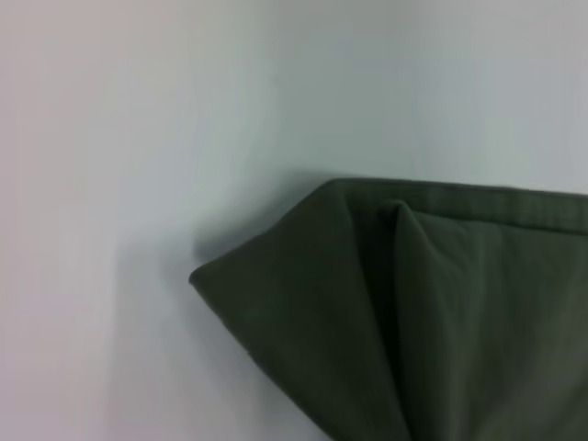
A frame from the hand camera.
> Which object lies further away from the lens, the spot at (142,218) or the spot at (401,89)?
The spot at (401,89).
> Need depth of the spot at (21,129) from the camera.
About 6.9 inches.
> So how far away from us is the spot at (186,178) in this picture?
About 8.0 inches.
